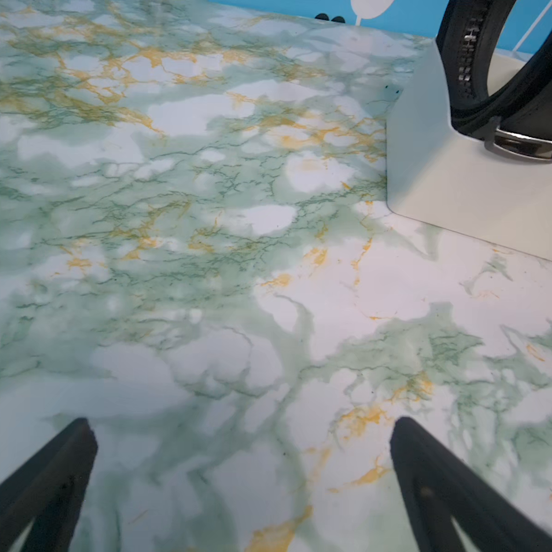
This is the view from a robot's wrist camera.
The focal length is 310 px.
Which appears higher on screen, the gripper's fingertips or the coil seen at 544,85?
The coil seen at 544,85.
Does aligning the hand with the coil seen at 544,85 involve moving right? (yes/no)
Yes.
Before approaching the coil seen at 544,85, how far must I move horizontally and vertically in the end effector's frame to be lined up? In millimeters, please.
Right by 150 millimeters, then up by 91 millimeters.
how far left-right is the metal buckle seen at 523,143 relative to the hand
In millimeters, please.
Right by 160 millimeters.
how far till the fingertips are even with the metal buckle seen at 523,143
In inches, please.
Around 4.6 inches.
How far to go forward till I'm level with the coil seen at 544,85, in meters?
Around 0.107 meters.
